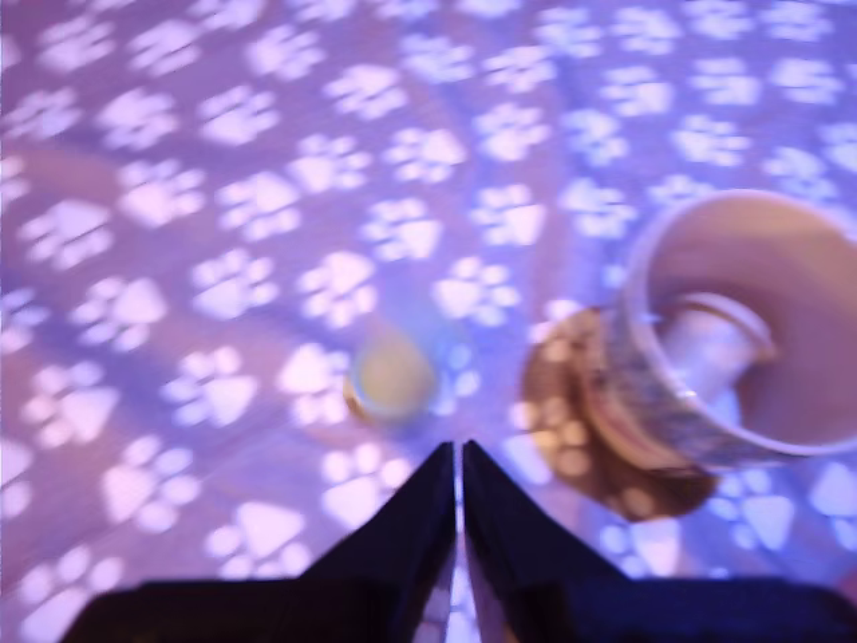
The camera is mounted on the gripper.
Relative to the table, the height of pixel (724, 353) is 3.1 centimeters.
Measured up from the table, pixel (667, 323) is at 2.0 centimeters.
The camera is 22.7 centimeters above the table.
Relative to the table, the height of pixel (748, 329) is 2.9 centimeters.
